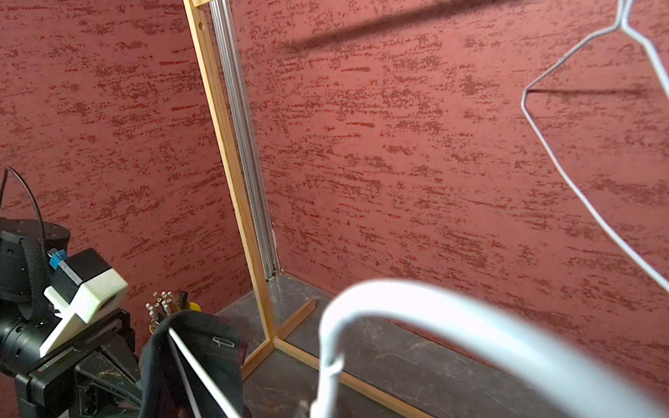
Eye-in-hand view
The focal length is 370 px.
At what distance from the camera does pixel (404, 141) appear? -> ~61 cm
Which is at less depth: pixel (323, 240) or pixel (493, 128)? -> pixel (493, 128)
How long would a straight line from pixel (404, 141) to pixel (501, 289) be? -> ~26 cm
is the camera less than 100 cm away from pixel (644, 356)
(Y/N) -> Y
Has pixel (166, 5) got more than 50 cm of space between it and the camera? (Y/N) -> Y
what depth is pixel (501, 289) at -> ~59 cm
need distance pixel (192, 171) to pixel (644, 356) -> ~84 cm
I want to know how far pixel (493, 128) is from pixel (323, 240). -> ~45 cm
